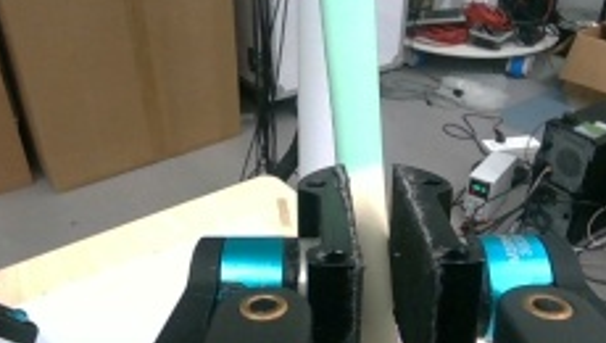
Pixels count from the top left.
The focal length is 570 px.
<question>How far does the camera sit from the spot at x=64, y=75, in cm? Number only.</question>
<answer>192.4</answer>
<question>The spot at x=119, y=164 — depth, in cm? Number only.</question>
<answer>219.0</answer>
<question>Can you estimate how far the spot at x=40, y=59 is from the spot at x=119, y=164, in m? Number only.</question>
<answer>0.494</answer>
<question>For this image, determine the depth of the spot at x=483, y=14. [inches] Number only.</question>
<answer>119.5</answer>
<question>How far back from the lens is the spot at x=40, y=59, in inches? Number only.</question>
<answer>73.1</answer>
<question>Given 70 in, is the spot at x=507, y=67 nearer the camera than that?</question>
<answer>no</answer>
